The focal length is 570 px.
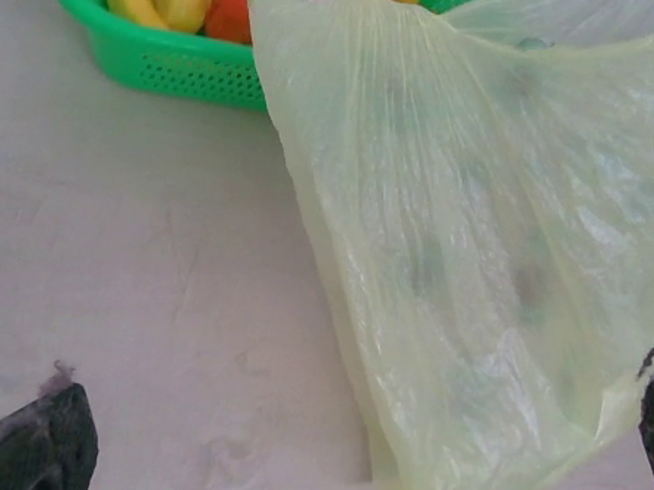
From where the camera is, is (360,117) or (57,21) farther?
(57,21)

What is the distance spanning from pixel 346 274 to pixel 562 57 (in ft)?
0.472

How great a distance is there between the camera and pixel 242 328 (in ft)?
1.295

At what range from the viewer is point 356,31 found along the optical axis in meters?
0.282

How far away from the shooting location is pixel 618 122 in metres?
0.262

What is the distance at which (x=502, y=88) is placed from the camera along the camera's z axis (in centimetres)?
26.8

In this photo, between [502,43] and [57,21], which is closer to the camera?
[502,43]

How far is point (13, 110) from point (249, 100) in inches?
6.48

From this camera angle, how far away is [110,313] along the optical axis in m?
0.368

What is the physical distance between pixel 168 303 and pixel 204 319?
2.5cm

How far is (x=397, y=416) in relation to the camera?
0.289 metres

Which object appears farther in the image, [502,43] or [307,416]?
[307,416]

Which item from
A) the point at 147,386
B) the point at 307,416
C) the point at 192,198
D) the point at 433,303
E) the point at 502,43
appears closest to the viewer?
the point at 502,43

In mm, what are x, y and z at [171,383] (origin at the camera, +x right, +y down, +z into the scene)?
(-96, 86, 364)

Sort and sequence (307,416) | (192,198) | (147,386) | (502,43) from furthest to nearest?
(192,198) → (307,416) → (147,386) → (502,43)

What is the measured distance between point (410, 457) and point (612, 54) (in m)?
0.215

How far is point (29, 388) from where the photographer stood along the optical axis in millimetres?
335

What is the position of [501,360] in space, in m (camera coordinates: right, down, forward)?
(0.097, 0.064, 0.316)

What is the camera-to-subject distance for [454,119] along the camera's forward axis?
28.2cm

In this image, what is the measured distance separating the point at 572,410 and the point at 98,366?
0.281 m

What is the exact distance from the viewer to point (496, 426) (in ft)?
1.030

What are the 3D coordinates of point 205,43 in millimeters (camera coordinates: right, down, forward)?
(-78, -130, 365)

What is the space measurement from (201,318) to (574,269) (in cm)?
23.6
